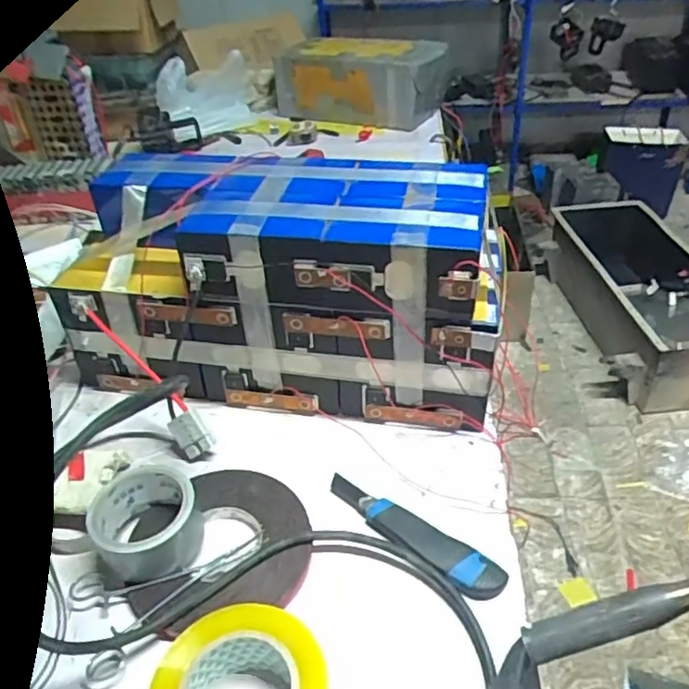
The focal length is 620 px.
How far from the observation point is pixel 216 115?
1527 millimetres

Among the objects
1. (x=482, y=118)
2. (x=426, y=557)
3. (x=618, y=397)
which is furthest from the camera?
(x=482, y=118)

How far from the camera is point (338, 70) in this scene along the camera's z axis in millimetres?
1553

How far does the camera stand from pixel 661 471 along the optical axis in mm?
1517

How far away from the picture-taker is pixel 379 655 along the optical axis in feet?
1.684

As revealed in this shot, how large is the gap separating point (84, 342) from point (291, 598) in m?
0.393

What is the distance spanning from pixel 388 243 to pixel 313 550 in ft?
0.969

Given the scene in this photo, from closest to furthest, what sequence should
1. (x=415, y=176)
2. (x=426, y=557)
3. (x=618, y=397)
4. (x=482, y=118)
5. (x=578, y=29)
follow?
(x=426, y=557), (x=415, y=176), (x=618, y=397), (x=578, y=29), (x=482, y=118)

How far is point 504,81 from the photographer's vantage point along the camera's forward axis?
2.568 metres

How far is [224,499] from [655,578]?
1.119 metres

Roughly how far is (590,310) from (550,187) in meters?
0.822

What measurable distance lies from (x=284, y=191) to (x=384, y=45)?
1048 millimetres

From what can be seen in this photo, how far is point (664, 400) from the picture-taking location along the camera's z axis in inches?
65.49

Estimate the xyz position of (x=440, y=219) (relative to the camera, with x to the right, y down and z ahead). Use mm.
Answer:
(92, -120, 598)

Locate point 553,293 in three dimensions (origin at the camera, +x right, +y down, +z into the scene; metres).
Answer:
(0.743, -0.183, 2.214)

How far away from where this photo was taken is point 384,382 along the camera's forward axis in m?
0.676

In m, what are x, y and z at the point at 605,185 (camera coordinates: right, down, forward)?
(1.035, -0.631, 2.472)

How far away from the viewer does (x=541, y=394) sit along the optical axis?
69.79 inches

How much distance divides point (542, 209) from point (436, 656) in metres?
2.399

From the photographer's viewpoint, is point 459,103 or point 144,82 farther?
point 459,103

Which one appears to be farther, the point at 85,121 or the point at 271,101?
the point at 271,101

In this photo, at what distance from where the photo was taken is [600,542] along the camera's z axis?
1.406 m

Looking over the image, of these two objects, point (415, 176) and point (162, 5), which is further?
point (162, 5)
